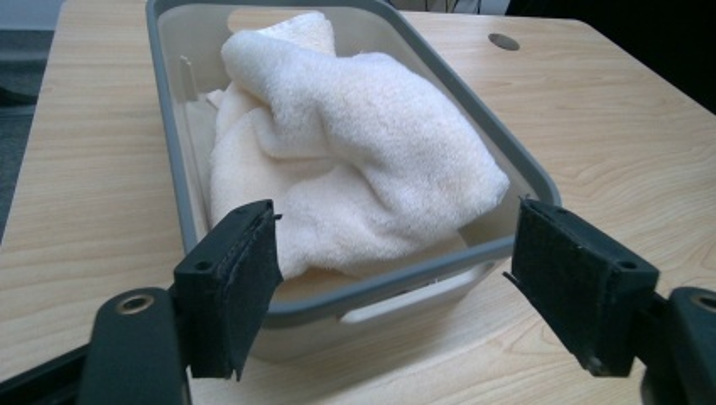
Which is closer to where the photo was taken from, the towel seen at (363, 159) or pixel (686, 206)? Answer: The towel seen at (363, 159), I think.
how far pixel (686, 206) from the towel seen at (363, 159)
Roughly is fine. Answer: Approximately 38 cm.
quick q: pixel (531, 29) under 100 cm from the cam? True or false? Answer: true
